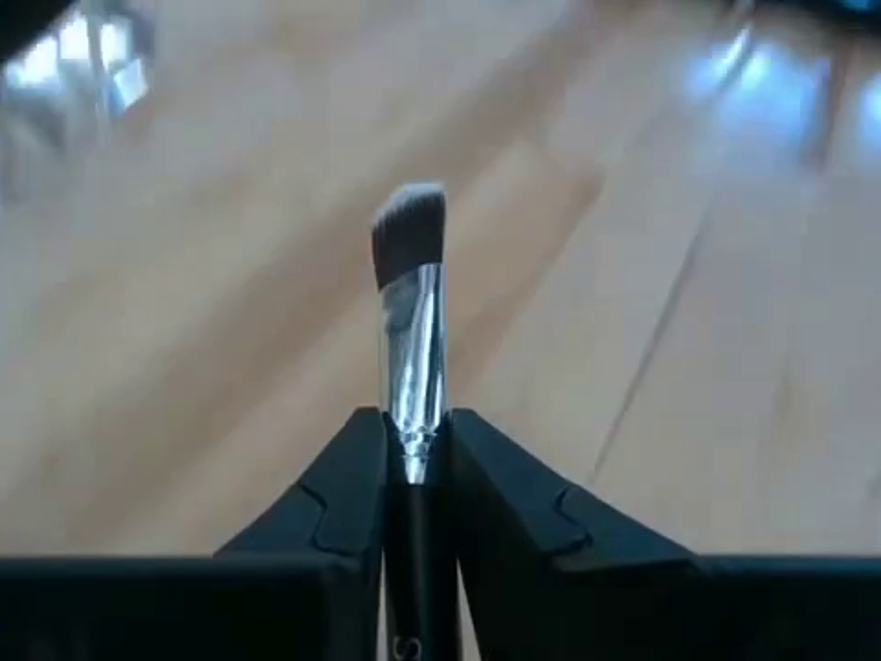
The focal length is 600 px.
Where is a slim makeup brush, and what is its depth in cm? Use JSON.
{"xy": [423, 570], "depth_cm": 8.4}
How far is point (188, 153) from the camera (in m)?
0.245
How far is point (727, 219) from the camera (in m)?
0.259
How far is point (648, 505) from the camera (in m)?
0.168
